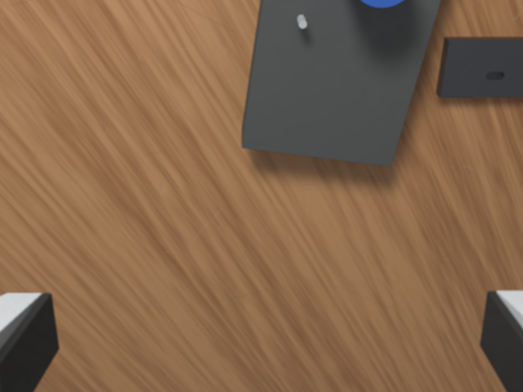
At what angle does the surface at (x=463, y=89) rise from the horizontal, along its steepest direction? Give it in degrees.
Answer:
0°
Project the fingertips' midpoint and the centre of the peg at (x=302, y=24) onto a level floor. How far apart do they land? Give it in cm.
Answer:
3 centimetres
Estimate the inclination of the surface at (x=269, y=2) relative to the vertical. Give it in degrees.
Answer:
90°
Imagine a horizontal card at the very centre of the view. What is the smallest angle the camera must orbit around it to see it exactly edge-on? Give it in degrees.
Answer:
58°
